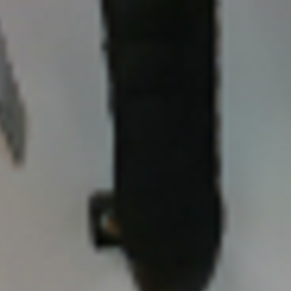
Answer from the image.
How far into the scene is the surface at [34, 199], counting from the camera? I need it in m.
Approximately 0.253 metres.

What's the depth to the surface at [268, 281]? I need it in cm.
Close to 26.5 centimetres.

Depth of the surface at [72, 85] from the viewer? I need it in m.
Looks like 0.238 metres.

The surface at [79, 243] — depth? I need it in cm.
25.9 centimetres from the camera.

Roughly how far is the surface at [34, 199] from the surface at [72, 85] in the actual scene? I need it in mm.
46 millimetres

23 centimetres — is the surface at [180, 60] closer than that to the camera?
yes

